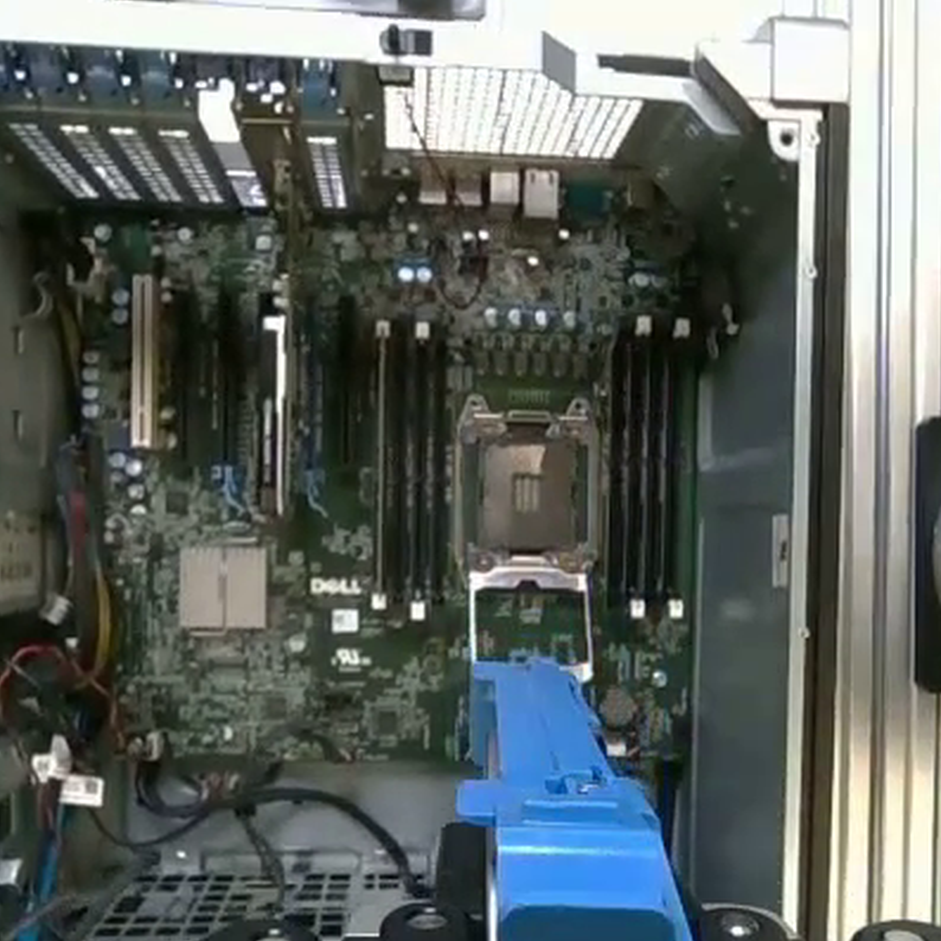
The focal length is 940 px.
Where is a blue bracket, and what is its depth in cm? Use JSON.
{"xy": [586, 887], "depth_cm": 10.7}
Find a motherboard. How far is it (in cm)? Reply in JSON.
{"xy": [392, 444], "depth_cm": 49.4}
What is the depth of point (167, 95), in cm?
36.6
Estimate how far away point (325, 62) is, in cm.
34.5
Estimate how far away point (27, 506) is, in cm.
43.7
